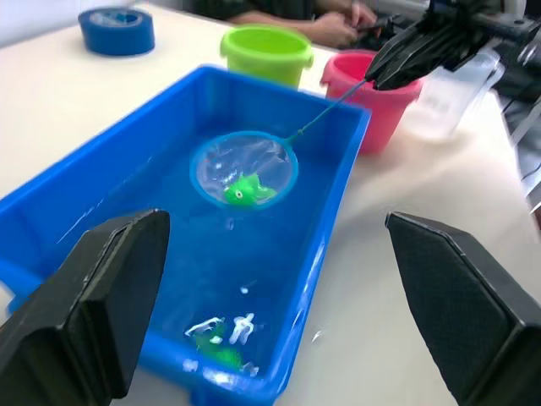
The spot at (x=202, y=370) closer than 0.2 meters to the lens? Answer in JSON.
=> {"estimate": true}
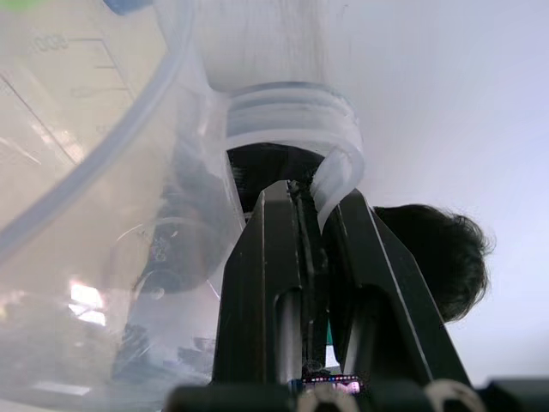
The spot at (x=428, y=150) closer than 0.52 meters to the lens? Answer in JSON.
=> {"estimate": false}
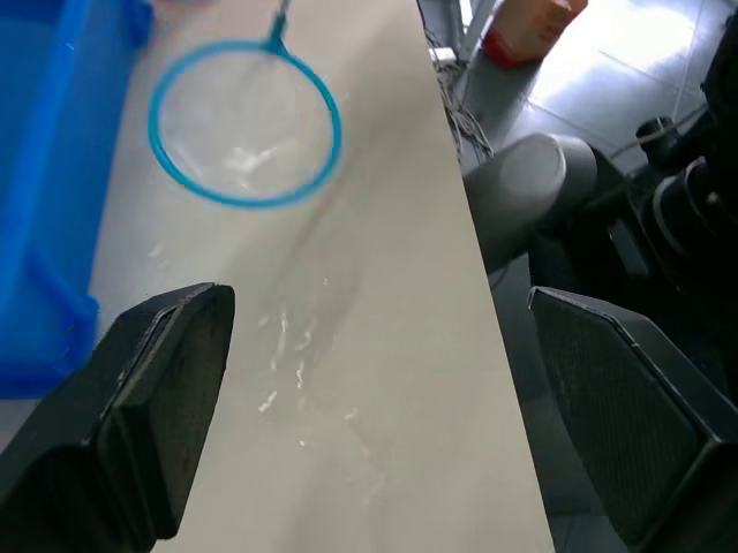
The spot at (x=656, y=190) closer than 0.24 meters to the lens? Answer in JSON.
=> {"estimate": false}
